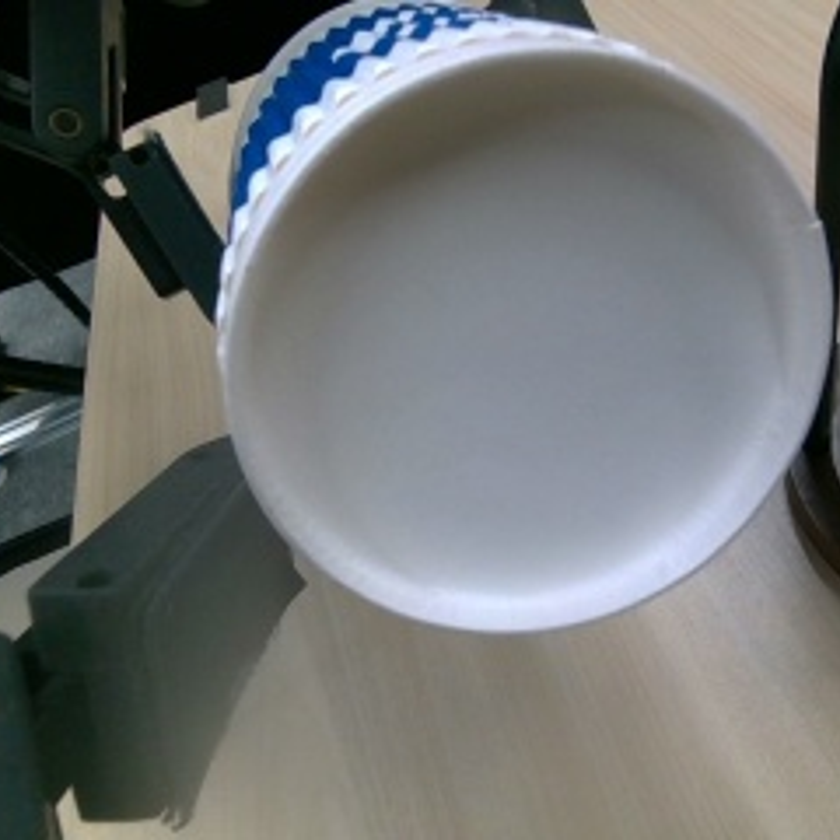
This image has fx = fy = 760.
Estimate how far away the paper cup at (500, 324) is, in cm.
7.3
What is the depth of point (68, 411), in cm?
126.0
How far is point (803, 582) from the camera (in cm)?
19.5
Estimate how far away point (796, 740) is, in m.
0.172
